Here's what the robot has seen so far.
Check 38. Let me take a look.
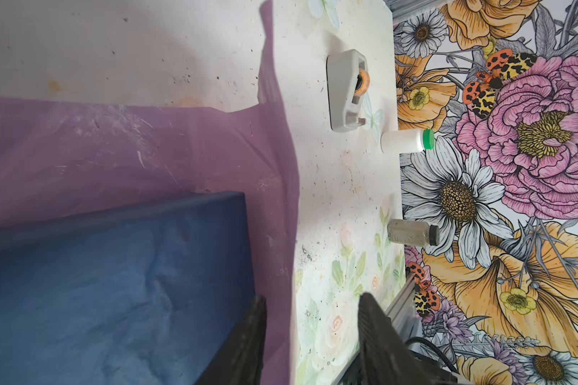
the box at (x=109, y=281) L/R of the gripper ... left
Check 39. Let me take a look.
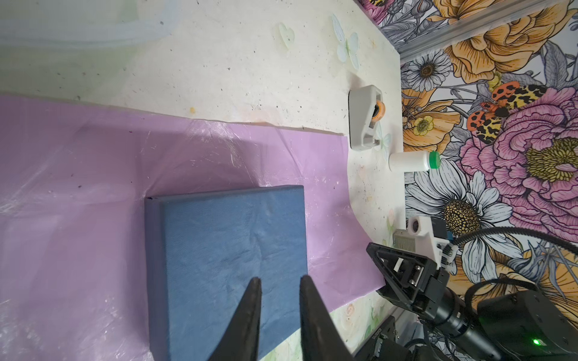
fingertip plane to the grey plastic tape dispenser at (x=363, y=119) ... 34.3 centimeters
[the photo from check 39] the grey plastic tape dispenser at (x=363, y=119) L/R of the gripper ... right
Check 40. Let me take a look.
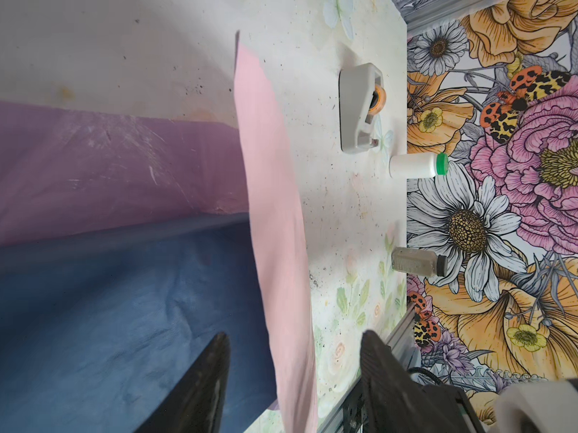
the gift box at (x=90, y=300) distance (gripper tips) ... 8.4 centimeters
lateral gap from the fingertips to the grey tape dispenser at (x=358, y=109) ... right 9.6 centimeters
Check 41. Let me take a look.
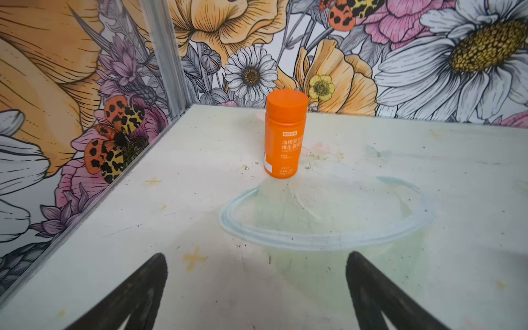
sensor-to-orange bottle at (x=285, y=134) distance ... 22.8 centimeters
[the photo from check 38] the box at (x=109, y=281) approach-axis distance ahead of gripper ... 2.2 centimeters
